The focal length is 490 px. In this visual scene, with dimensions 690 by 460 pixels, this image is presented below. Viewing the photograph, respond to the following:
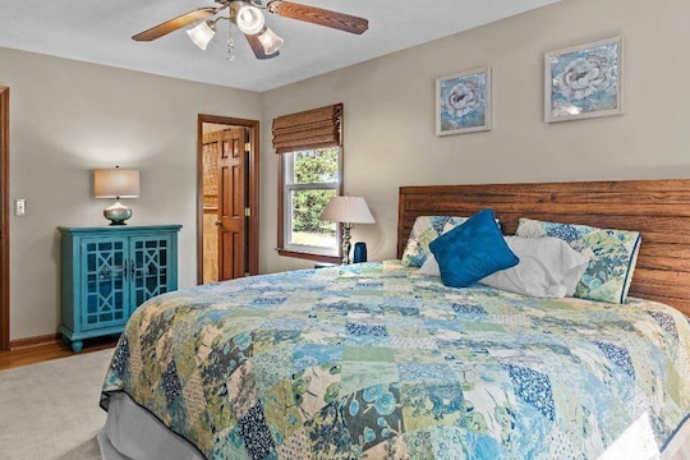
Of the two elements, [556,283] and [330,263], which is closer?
[556,283]

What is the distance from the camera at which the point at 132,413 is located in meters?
2.32

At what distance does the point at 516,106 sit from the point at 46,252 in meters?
3.91

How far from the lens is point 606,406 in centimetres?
159

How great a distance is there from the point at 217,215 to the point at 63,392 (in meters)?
3.31

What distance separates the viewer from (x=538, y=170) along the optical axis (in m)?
3.15

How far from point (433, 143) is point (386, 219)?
0.76 meters

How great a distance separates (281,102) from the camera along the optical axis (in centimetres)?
523

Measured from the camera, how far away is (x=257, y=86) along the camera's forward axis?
5255 mm

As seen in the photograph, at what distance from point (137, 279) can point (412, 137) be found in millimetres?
2648

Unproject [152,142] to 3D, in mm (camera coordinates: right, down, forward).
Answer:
(-1868, -851, 4752)

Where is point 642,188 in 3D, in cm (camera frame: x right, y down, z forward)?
(158, -22, 265)

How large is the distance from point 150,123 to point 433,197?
112 inches

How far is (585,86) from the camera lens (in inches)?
114

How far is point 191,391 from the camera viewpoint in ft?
6.32

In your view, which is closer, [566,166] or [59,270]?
[566,166]

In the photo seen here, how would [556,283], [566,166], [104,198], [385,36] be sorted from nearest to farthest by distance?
1. [556,283]
2. [566,166]
3. [385,36]
4. [104,198]

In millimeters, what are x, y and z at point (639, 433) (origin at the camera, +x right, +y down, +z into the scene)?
(990, 684, 1694)

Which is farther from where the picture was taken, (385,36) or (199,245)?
(199,245)

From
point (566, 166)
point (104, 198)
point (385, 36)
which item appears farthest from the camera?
point (104, 198)

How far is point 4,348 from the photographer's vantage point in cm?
399

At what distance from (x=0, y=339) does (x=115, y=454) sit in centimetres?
241

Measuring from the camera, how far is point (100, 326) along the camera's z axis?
4.10 m
